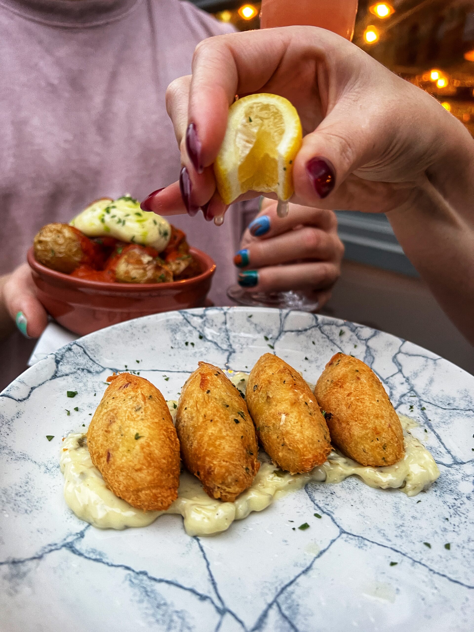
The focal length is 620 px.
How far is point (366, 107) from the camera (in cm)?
31.0
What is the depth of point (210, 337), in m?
0.42
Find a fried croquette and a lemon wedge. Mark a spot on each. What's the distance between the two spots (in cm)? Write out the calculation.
Fried croquette: pixel (135, 444), depth ≈ 28.9 cm
Lemon wedge: pixel (258, 147), depth ≈ 29.1 cm
Offset in the image plane ≈ 15.1 cm
Depth offset = 29.1 - 28.9 = 0.2 cm
Straight-line distance = √(offset in the image plane² + depth offset²) = √(15.1² + 0.2²) = 15.1 cm
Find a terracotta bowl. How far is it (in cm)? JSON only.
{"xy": [115, 297], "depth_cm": 40.8}
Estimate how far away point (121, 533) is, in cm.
27.2
